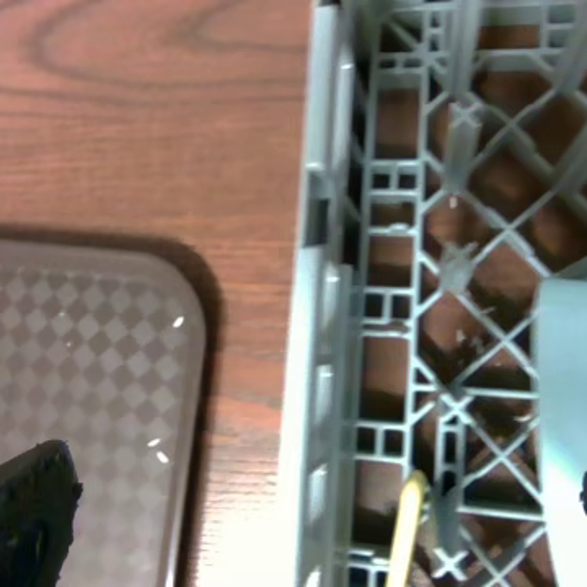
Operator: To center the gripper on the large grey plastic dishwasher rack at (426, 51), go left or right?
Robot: right
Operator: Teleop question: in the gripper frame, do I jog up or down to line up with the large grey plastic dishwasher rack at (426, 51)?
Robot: up
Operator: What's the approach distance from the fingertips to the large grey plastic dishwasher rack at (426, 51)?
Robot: 23.3 centimetres
